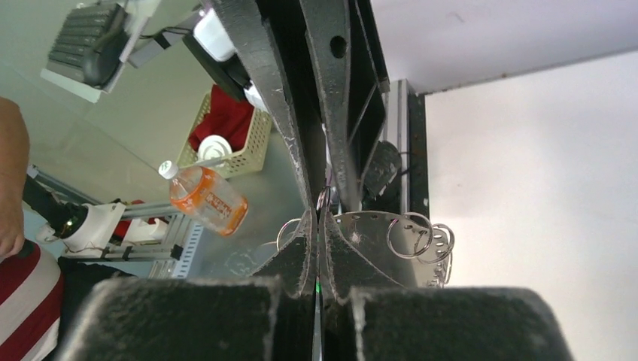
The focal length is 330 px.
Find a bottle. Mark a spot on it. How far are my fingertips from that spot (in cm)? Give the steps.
Where the fingertips would meet: at (318, 217), depth ≈ 14.9 cm
Bottle: at (205, 197), depth ≈ 60.5 cm
Forward = object depth - fingertip depth = 60.5 - 14.9 = 45.6 cm
Right of the fingertips ≈ -21.6 cm
Down from the fingertips ≈ 1.4 cm
Distance = √(forward² + right² + down²) = √(45.6² + (-21.6)² + 1.4²) = 50.5 cm
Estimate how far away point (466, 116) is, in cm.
61.6
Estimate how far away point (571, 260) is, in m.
0.423
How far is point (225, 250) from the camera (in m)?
0.681
